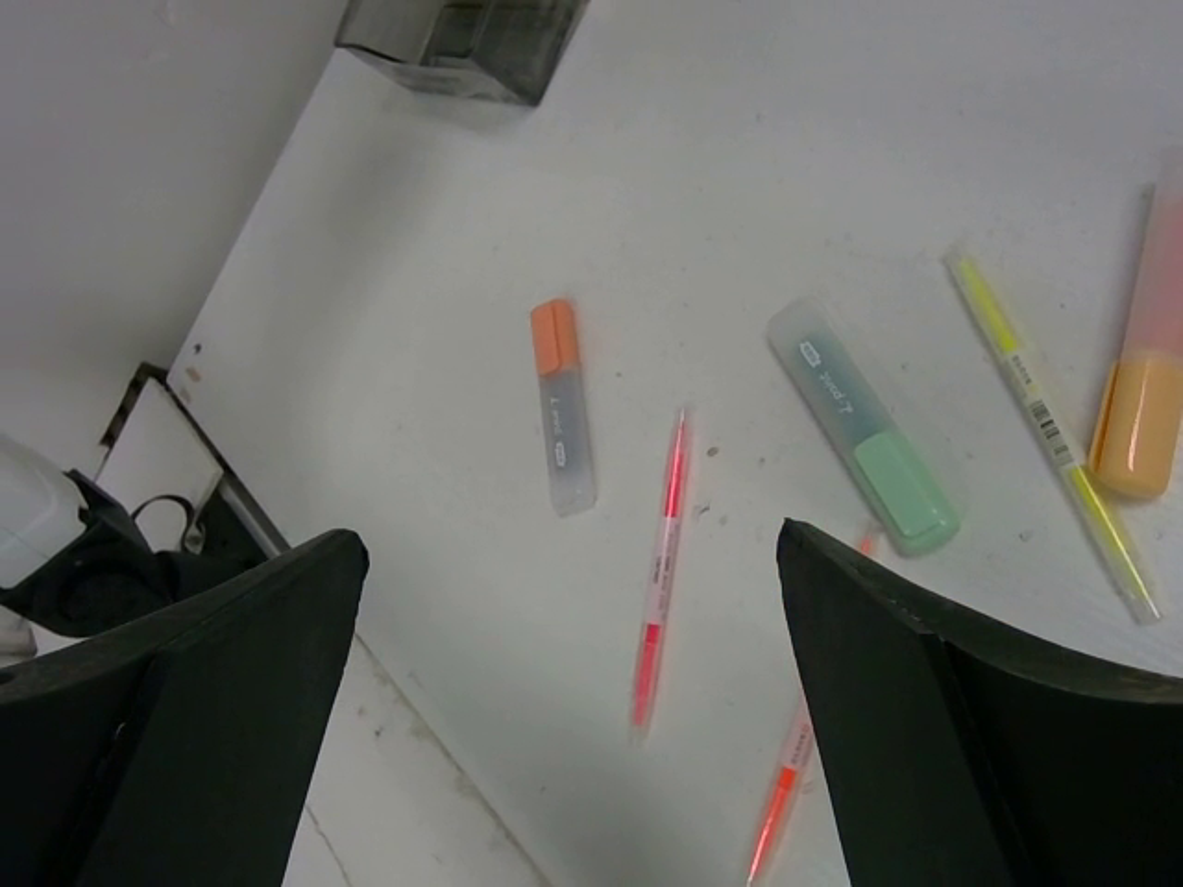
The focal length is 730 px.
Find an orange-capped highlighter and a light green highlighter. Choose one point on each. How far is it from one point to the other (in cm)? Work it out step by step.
Orange-capped highlighter: at (551, 322), depth ≈ 39.4 cm
Light green highlighter: at (914, 509), depth ≈ 26.7 cm
Difference across the image ≈ 16.7 cm
Depth difference = 39.4 - 26.7 = 12.7 cm
Straight-line distance = sqrt(difference across the image^2 + depth difference^2) = sqrt(16.7^2 + 12.7^2) = 21.0 cm
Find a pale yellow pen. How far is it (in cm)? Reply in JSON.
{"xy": [1065, 453], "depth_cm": 24.9}
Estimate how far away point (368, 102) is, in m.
0.586
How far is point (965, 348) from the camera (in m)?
0.282
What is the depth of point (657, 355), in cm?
36.5
